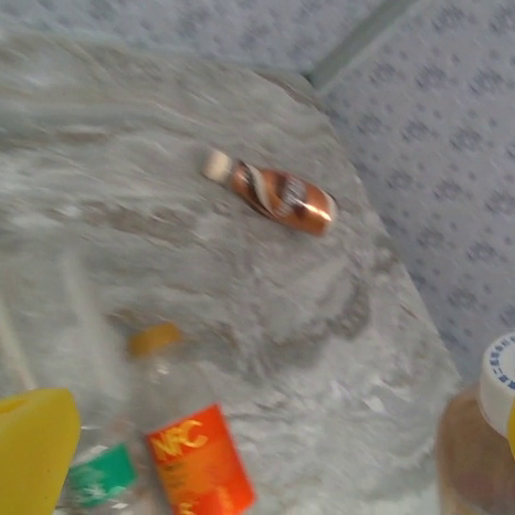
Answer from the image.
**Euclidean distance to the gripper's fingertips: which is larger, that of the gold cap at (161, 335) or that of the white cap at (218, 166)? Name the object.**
white cap

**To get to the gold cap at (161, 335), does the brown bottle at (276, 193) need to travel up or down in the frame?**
down

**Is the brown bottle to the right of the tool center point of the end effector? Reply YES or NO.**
NO.

